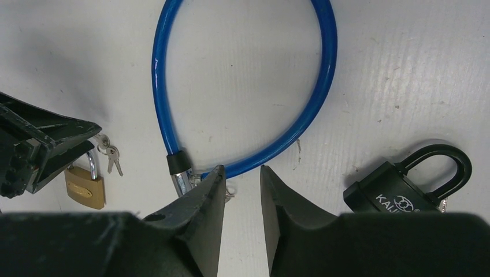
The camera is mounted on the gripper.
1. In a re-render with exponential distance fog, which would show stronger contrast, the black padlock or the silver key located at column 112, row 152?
the black padlock
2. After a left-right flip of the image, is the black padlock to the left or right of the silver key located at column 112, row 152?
left
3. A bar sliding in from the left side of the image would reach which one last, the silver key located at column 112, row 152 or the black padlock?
the black padlock
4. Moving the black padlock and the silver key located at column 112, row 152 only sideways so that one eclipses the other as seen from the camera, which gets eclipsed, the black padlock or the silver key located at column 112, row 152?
the silver key
